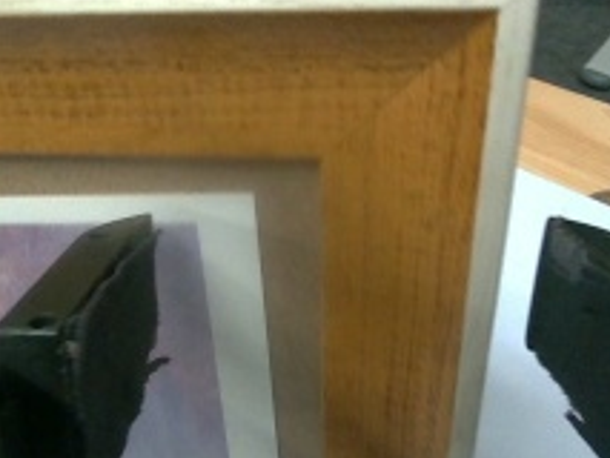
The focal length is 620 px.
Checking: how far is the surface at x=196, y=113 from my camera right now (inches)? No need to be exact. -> 4in.
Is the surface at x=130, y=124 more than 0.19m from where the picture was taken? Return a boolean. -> False
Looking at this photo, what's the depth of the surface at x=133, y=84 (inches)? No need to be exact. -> 4in.
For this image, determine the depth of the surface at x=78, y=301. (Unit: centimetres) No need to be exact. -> 7cm.
